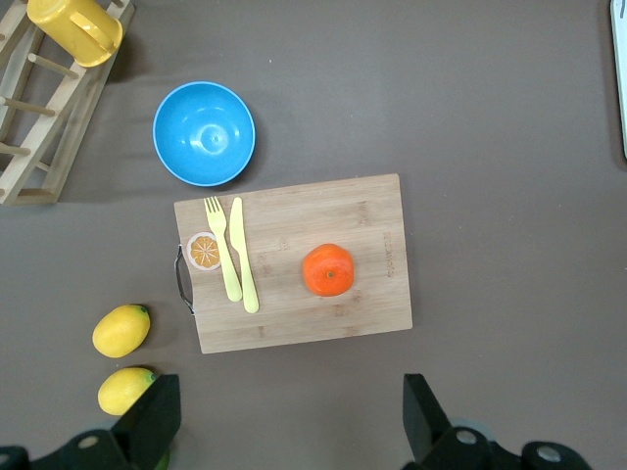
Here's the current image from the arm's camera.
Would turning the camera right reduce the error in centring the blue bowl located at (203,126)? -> no
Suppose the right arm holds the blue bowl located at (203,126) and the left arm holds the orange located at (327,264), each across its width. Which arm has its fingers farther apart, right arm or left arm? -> right arm
